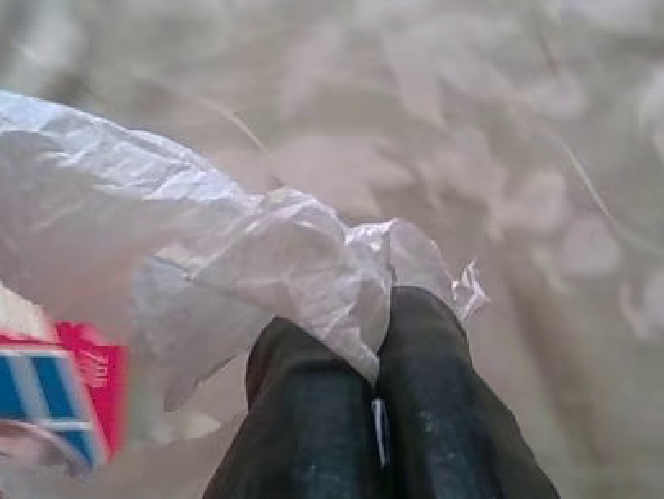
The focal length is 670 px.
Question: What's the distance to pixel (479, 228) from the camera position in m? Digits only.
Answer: 0.208

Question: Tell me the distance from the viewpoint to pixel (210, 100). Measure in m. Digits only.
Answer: 0.214

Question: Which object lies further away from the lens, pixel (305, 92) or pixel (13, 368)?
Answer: pixel (305, 92)

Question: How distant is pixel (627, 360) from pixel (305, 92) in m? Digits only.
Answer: 0.131

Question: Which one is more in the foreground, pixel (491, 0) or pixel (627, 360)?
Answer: pixel (627, 360)

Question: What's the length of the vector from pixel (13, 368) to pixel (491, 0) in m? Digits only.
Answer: 0.198

